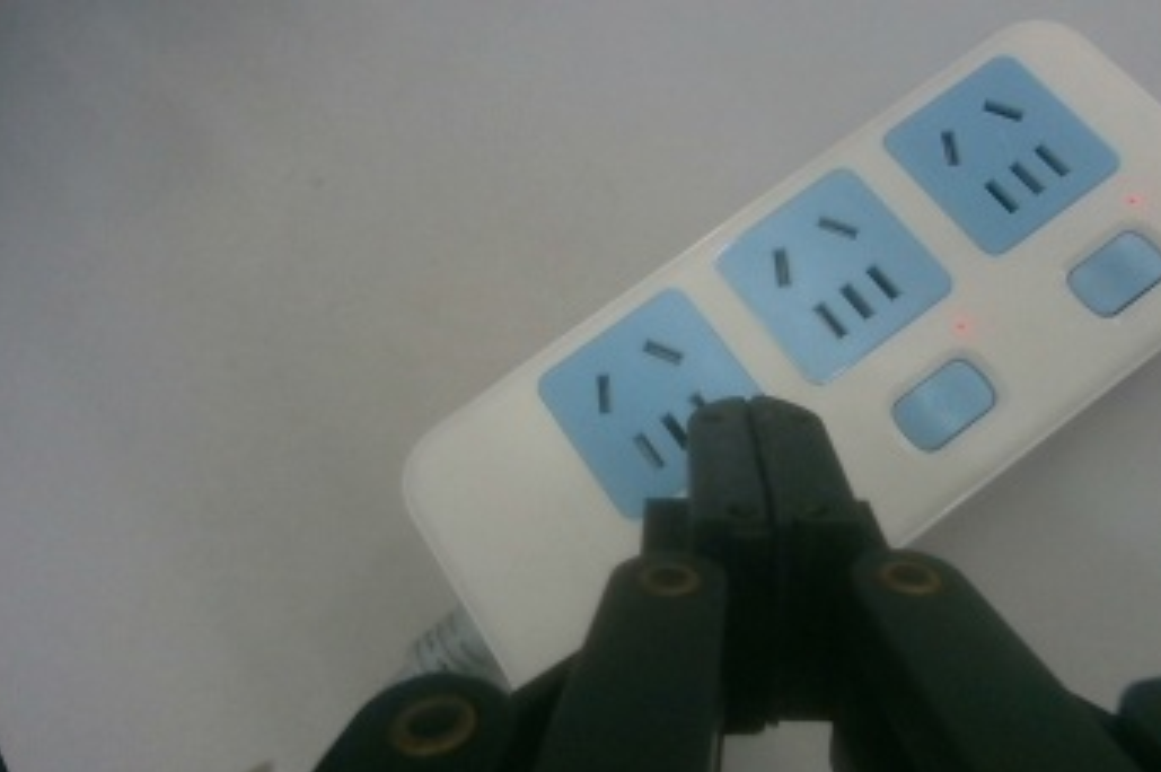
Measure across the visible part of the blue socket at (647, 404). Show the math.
Physical size: about 3.4 cm
Edge pixels: (580, 456), (725, 345)
Apparent size = sqrt((725 - 580)^2 + (456 - 345)^2) = 183 px
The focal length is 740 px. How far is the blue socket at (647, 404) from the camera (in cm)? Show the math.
Depth = focal length * physical size / apparent size = 740 * 3.4 / 183 = 13.7 cm
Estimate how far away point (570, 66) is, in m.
0.195
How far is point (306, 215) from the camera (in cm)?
19.1
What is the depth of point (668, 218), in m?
0.181
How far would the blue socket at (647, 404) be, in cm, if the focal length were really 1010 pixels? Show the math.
Depth = focal length * physical size / apparent size = 1010 * 3.4 / 183 = 18.8 cm
